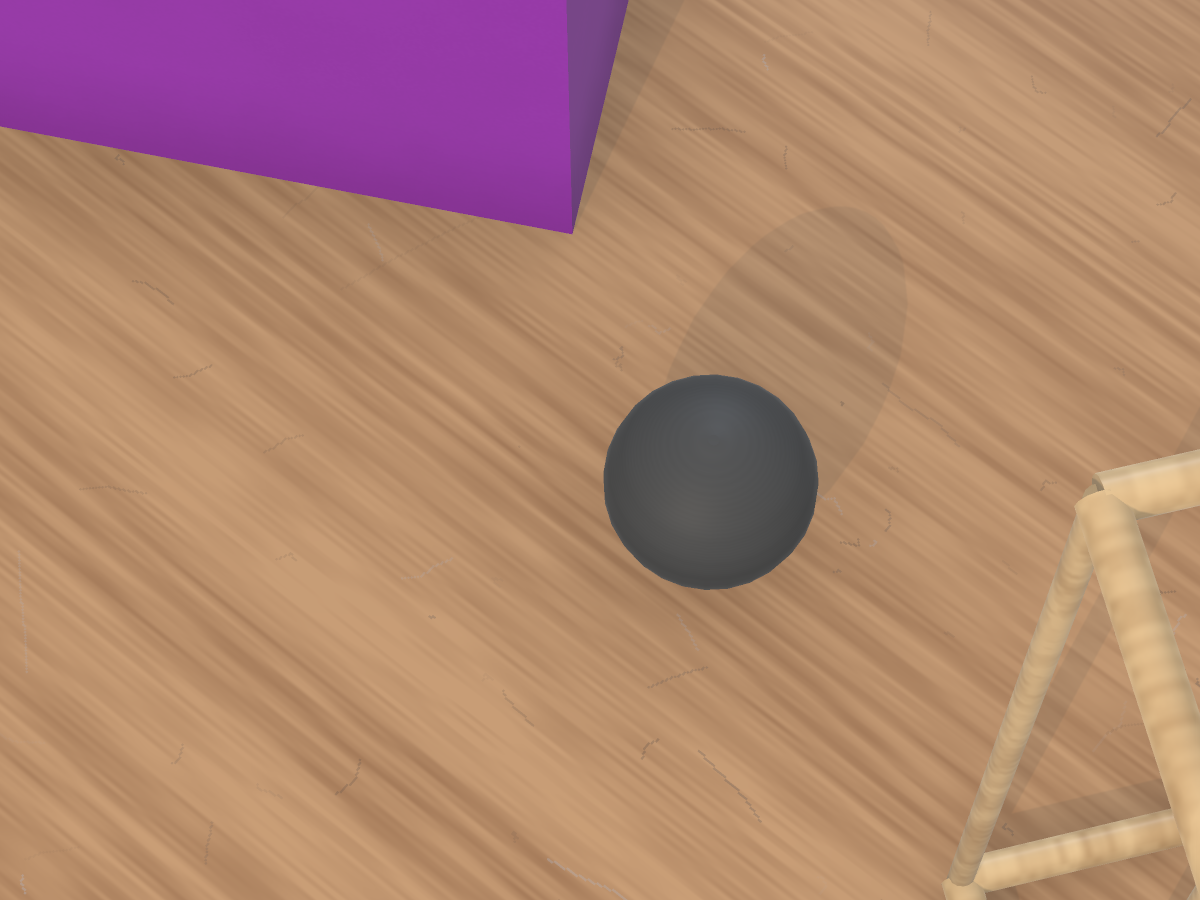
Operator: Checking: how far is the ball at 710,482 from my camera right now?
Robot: 22.9in
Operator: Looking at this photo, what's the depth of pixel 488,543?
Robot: 24.4in
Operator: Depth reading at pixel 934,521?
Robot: 24.4in
